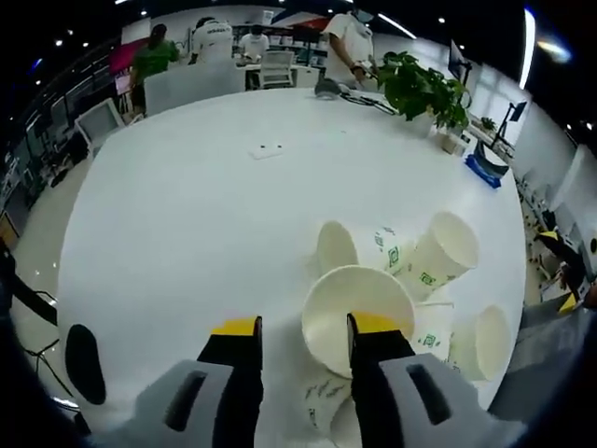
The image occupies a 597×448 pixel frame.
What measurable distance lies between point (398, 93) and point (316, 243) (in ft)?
2.14

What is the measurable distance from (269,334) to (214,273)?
3.44 inches

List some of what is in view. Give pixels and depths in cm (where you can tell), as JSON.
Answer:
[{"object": "upright paper cup", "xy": [356, 305]}, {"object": "potted plant", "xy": [424, 91], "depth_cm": 41.7}, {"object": "small card", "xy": [266, 150], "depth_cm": 36.6}]

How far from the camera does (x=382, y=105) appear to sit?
81.6cm

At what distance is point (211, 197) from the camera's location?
0.27m

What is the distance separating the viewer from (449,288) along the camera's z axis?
0.20 meters

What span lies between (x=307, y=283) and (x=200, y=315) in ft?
0.38

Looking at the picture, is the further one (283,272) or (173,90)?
(173,90)

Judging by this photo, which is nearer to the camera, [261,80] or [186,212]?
[186,212]

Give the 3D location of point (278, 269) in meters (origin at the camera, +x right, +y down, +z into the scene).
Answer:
(-0.026, 0.049, 0.206)

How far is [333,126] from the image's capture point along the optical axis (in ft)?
1.63

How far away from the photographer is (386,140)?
1.603ft

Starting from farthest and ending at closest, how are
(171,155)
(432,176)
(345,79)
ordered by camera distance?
1. (345,79)
2. (432,176)
3. (171,155)

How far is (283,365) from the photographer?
141 millimetres

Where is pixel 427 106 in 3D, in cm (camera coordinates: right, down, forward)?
(43.4, -40.6, 49.6)

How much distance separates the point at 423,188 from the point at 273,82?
8.845 ft

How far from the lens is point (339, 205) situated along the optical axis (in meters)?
0.28

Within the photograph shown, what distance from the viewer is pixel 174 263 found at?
191 mm
